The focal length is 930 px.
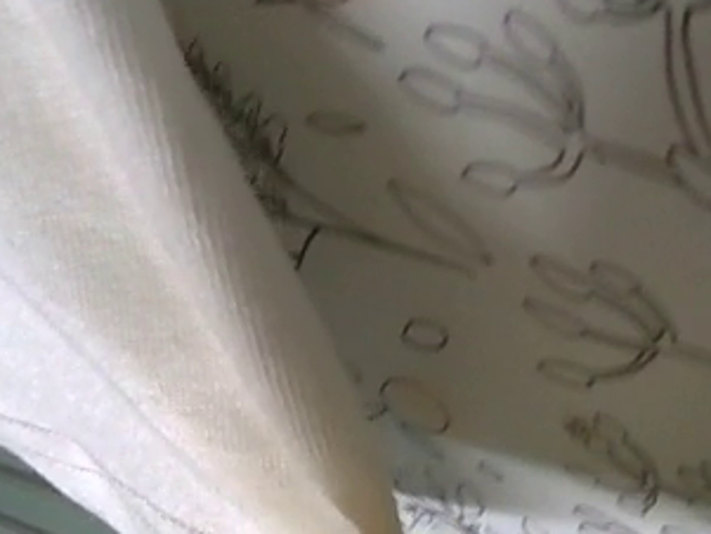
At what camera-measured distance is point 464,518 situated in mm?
120

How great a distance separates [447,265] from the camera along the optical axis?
0.088 m

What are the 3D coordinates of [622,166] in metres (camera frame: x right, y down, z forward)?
(0.020, -0.008, 0.069)

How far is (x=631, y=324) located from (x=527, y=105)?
2.3 cm

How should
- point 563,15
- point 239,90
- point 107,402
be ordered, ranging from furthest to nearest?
1. point 107,402
2. point 239,90
3. point 563,15

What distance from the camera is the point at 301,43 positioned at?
3.13 inches

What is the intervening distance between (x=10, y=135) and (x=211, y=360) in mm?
32

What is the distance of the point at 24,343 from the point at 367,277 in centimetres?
5.7

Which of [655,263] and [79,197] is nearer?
[655,263]

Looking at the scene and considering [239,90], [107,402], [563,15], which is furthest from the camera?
[107,402]

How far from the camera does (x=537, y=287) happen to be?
83 mm

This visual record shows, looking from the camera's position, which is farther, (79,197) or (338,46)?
(79,197)

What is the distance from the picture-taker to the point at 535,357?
3.54 inches

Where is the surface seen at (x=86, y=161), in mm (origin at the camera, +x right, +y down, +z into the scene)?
(-27, -11, 94)

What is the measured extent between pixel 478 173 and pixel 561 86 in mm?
13

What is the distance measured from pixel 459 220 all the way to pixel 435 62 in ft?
0.053

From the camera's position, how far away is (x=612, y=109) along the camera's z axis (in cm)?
6.6

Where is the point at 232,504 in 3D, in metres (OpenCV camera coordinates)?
(-0.015, 0.029, 0.116)

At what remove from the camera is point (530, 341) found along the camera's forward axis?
89 millimetres

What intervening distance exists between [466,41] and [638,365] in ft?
0.111

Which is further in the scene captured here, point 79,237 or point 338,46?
point 79,237

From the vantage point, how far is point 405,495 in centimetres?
12.4

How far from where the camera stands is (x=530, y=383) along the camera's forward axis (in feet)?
0.305
